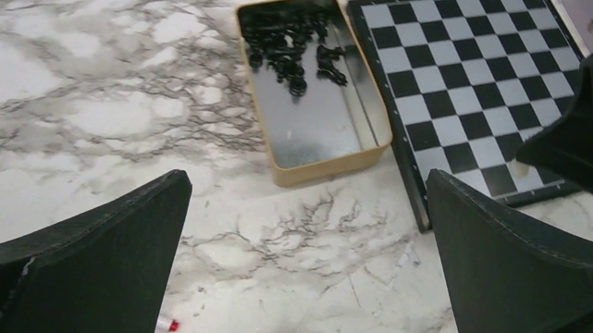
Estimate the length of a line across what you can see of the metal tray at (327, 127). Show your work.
Actual size ≈ 12.6 cm
Opposite edges: (253, 99), (369, 69)
Size in the image = √((369 − 253)² + (99 − 69)²) = 120 px
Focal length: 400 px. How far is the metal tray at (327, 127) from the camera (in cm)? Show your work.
Depth = focal length × actual size / size in the image = 400 × 12.6 / 120 = 42.0 cm
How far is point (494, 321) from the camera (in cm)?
9.2
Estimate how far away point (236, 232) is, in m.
0.37
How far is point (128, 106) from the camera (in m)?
0.41
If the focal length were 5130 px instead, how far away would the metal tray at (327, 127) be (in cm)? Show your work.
Depth = focal length × actual size / size in the image = 5130 × 12.6 / 120 = 538.6 cm
